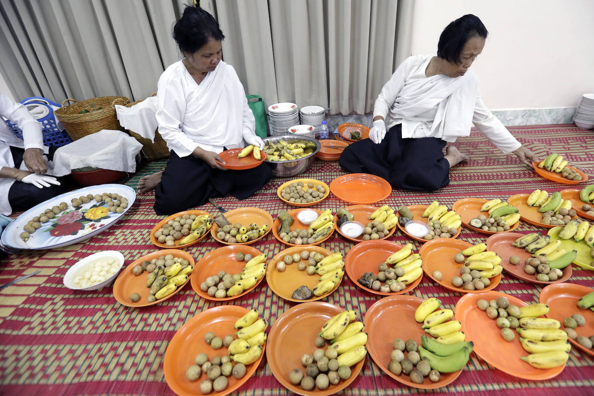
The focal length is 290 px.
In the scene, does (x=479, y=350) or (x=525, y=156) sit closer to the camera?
(x=479, y=350)

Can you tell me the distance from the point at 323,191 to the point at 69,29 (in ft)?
13.2

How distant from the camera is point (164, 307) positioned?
1848mm

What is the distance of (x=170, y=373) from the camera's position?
1396 millimetres

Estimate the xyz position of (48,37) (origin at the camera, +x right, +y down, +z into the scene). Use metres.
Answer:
(-3.31, -2.13, 3.79)

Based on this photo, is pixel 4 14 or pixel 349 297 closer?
pixel 349 297

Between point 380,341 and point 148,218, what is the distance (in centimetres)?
234

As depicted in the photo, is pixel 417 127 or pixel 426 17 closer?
pixel 417 127

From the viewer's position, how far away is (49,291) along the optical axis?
6.63 feet

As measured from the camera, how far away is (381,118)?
3.01m

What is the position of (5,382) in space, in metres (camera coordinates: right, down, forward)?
(-1.53, 0.96, 1.49)

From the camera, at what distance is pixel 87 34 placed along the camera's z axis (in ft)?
12.2

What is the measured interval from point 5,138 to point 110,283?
2485 millimetres

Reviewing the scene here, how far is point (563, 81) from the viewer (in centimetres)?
406

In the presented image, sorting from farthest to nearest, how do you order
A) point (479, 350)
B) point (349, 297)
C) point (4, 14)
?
point (4, 14)
point (349, 297)
point (479, 350)

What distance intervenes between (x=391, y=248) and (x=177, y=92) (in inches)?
89.9

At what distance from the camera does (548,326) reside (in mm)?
1434

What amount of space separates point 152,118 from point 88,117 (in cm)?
69

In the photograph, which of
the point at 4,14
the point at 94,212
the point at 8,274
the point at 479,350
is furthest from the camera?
the point at 4,14

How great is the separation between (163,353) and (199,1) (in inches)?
152

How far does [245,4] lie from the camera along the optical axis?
140 inches

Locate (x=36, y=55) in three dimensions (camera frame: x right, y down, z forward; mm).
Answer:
(-3644, -1990, 3979)

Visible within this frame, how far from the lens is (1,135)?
3.05 metres
